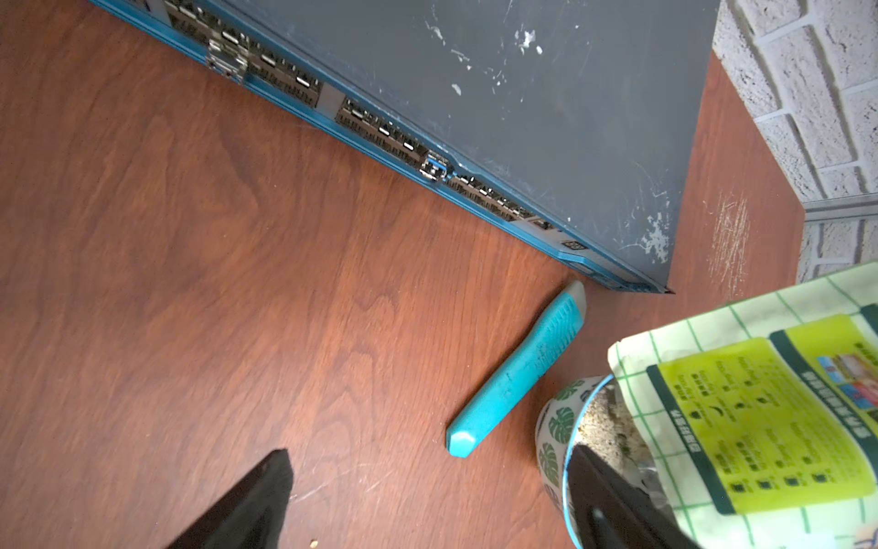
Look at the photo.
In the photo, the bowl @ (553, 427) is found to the right of the gripper.
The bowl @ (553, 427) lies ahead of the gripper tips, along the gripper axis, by 8 centimeters.
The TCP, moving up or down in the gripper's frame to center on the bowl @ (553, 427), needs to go 9 centimeters down.
